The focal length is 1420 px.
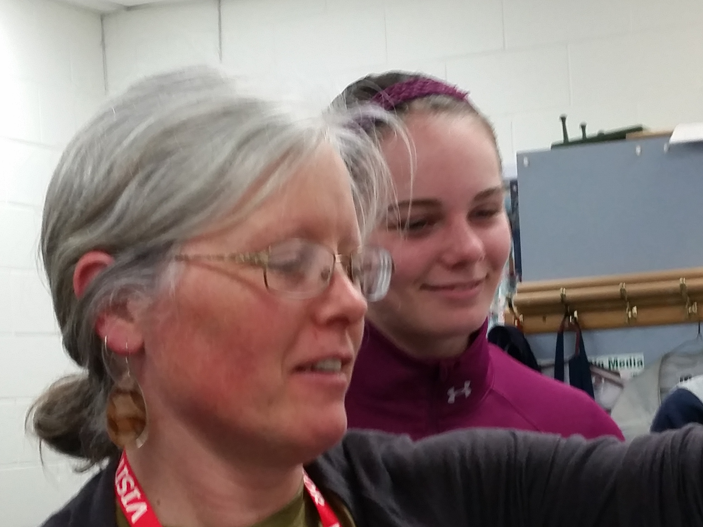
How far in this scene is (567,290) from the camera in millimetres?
3851

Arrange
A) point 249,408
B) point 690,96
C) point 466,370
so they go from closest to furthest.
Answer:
point 249,408, point 466,370, point 690,96

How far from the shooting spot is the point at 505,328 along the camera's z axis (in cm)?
241

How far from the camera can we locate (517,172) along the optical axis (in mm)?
4378

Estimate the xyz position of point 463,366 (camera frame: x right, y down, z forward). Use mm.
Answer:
(135, 124, 1689)

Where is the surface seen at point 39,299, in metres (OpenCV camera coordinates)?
(-1.17, 0.14, 5.41)

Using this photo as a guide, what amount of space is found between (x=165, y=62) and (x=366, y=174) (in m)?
4.21

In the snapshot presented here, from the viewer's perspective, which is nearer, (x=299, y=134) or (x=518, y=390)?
(x=299, y=134)

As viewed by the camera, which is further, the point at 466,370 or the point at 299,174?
the point at 466,370

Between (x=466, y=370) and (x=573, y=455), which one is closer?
(x=573, y=455)

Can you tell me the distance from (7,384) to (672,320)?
8.50 feet

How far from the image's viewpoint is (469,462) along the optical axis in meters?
1.27

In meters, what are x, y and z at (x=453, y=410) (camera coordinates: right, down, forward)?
(0.12, 0.18, 1.68)

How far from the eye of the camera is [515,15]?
5218 millimetres

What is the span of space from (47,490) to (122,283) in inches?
169

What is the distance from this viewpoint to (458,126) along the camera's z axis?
5.60 ft

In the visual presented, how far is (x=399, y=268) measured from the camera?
5.47ft

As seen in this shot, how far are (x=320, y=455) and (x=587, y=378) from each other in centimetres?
264

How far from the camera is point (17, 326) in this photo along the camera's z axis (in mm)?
5285

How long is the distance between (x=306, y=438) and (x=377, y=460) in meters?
0.17

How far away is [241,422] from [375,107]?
56 centimetres

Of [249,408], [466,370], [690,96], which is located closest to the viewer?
[249,408]

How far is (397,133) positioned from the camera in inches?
66.5
